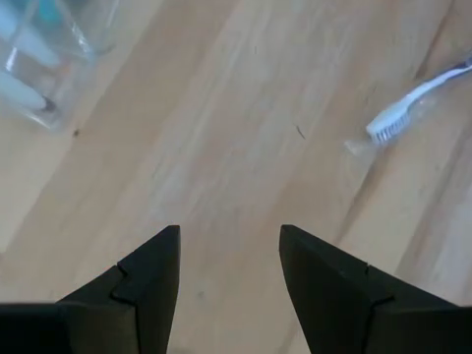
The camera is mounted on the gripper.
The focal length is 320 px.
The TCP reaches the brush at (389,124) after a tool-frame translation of 4.6 inches right, 0.7 inches up and 4.6 inches forward.
